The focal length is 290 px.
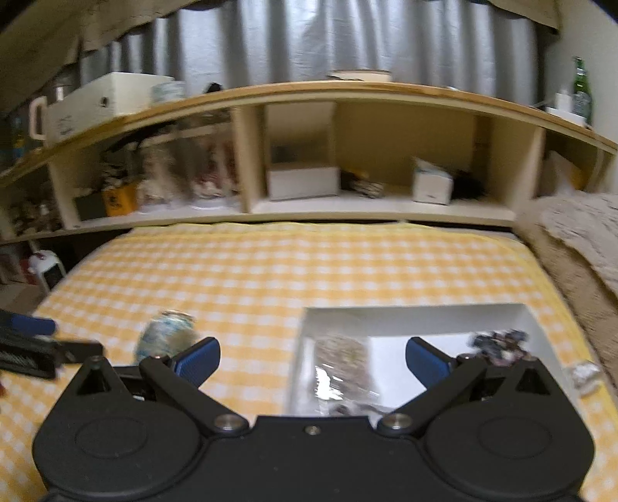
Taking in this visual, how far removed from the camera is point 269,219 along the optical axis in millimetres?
649

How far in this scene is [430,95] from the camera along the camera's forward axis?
467mm

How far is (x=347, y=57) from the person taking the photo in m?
0.691

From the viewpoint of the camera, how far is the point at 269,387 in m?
0.317

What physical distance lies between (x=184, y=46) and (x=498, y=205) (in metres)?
1.098

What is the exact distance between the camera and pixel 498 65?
0.617 metres

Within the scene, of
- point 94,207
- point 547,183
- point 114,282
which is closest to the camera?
point 114,282

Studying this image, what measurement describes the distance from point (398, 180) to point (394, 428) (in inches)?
33.21

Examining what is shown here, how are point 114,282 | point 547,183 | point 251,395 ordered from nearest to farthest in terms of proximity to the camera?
point 251,395 < point 114,282 < point 547,183

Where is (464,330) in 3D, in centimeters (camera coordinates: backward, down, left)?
(-35.5, 8.8, -20.9)

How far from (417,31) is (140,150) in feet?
2.937

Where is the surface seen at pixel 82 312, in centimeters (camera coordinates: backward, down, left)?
(-39.0, 8.2, 42.4)

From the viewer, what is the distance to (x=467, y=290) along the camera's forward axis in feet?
1.409

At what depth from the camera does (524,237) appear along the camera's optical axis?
1.740 feet

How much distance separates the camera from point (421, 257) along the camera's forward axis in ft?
1.673

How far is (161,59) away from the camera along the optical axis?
2.230 feet

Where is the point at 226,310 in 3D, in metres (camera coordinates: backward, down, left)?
(-0.419, 0.066, 0.135)

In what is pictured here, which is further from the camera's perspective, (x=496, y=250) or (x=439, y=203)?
(x=439, y=203)

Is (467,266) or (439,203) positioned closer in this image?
(467,266)

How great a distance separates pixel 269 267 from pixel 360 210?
0.262 m

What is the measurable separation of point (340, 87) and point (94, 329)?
0.626 metres

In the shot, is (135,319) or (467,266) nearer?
(135,319)

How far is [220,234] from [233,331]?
0.937ft
